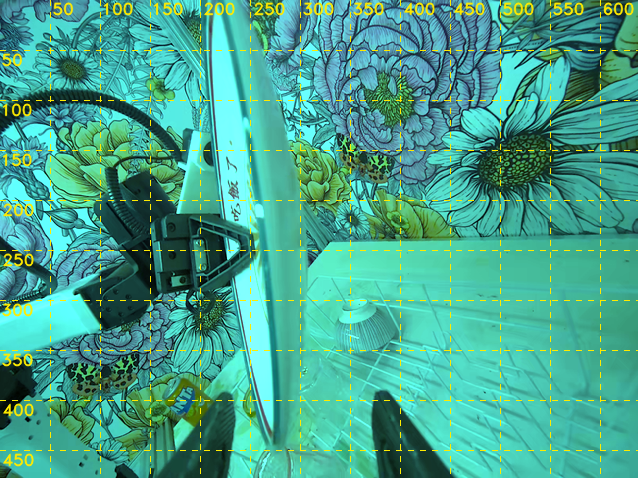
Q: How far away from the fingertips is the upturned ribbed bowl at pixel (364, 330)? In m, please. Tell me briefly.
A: Straight-line range from the fingertips to the upturned ribbed bowl at pixel (364, 330): 0.371 m.
